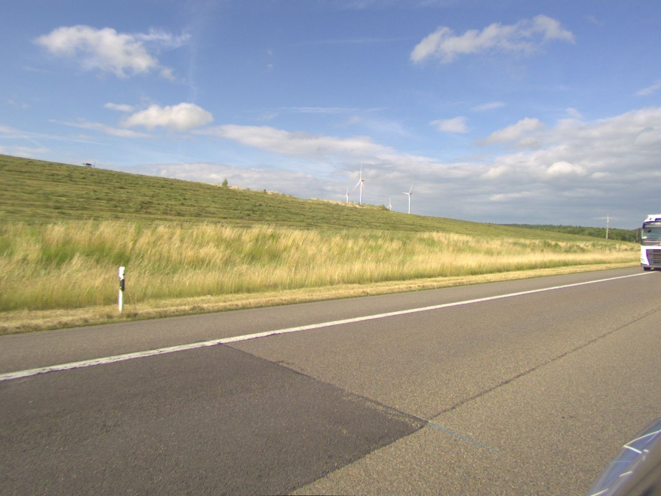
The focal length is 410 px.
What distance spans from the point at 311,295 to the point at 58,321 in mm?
6665

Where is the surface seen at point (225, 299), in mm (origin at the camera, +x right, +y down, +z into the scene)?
(-2957, 1404, 11449)

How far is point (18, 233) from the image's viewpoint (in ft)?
65.6

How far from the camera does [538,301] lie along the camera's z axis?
11.5 metres

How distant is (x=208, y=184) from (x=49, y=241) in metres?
60.7

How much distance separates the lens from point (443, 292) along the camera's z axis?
13834mm

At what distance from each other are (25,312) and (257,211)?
133ft

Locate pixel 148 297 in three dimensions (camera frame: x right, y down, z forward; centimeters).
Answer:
(-516, 135, 1138)

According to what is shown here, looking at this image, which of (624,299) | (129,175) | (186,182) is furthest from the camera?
(186,182)

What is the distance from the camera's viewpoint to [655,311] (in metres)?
10.1

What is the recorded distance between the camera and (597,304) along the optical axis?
11.0m

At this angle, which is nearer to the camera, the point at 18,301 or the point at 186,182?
the point at 18,301

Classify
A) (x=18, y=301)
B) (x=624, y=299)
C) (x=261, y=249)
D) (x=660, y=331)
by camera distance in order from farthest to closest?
(x=261, y=249)
(x=624, y=299)
(x=18, y=301)
(x=660, y=331)

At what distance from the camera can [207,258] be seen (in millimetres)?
20307

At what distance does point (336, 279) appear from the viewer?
16482mm

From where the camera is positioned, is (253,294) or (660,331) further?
(253,294)

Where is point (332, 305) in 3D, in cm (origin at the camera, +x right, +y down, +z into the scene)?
(4, 143, 1074)

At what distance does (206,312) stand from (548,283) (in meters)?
14.5

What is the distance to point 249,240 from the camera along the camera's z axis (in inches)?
1111

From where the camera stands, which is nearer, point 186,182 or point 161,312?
point 161,312

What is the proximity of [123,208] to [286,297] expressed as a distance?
2780cm

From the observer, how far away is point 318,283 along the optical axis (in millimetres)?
15739

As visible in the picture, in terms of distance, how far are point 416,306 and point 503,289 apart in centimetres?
570
